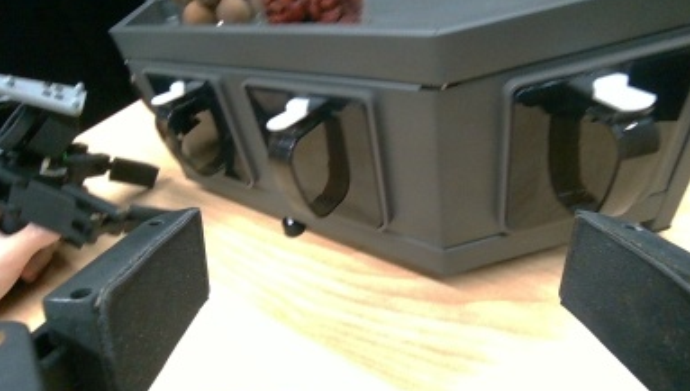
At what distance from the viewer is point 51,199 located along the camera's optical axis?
0.857ft

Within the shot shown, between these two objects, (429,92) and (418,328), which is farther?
(418,328)

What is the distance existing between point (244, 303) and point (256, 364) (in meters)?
0.046

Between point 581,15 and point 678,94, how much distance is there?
0.066 meters

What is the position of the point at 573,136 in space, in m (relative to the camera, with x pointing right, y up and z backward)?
(0.099, 0.026, -0.167)

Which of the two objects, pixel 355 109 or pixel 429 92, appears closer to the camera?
pixel 429 92

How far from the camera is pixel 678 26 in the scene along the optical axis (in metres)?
0.152

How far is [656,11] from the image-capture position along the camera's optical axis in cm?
14.7

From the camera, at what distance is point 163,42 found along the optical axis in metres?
0.245

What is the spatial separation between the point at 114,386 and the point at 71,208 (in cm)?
24.9

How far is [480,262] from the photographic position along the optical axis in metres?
0.214

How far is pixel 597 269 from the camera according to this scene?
0.270ft

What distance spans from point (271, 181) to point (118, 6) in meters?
1.200

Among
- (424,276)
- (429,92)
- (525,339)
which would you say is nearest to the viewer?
(429,92)

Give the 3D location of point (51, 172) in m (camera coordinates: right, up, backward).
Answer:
(-0.209, 0.017, -0.278)

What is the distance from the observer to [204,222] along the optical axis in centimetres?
33.1

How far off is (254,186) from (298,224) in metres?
0.042

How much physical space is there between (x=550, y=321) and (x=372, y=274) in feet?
0.343

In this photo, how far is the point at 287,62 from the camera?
0.190 meters

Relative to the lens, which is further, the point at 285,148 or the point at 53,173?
the point at 53,173

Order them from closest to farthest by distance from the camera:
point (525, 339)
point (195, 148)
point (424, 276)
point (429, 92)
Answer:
point (429, 92) → point (525, 339) → point (424, 276) → point (195, 148)

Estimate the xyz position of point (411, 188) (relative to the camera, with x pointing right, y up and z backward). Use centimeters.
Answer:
(3.3, 0.4, -19.1)

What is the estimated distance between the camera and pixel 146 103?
311 mm
